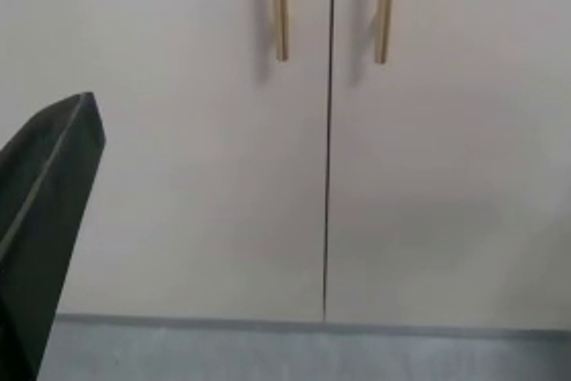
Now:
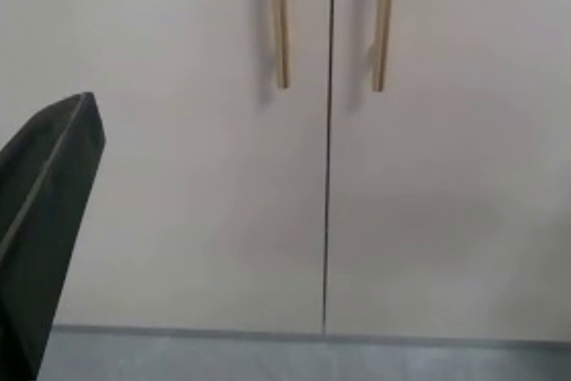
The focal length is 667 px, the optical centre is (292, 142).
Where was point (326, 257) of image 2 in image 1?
[326, 242]
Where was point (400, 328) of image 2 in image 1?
[401, 318]
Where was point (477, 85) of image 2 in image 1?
[483, 58]
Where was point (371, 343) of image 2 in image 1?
[372, 334]
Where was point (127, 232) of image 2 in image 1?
[122, 217]
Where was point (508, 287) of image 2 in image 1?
[513, 275]
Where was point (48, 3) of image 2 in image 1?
out of view
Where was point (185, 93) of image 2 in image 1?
[181, 68]
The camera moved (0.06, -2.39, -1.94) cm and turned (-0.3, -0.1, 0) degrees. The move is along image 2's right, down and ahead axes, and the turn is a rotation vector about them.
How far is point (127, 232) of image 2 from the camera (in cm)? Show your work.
Same point in image 1: (122, 217)
Lens distortion: small
Corrected for the turn = (122, 217) rotated by (0.3, 0.1, 0) degrees = (123, 213)
Shift in y = 213 - 232 = -19 px
Pixels from centre = 213 - 142 = 71 px
Depth = (focal length * move down - pixels from centre * move ahead) / shift = (667 * (-2.39) - 71 * (-1.94)) / (-19) = (-1594.13 - (-137.74)) / (-19) = -1456.39 / (-19) = 76.7 cm
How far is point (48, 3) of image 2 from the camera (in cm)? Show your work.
Same point in image 1: out of view, so can't triangulate
Depth by eye ~ 55.2 cm
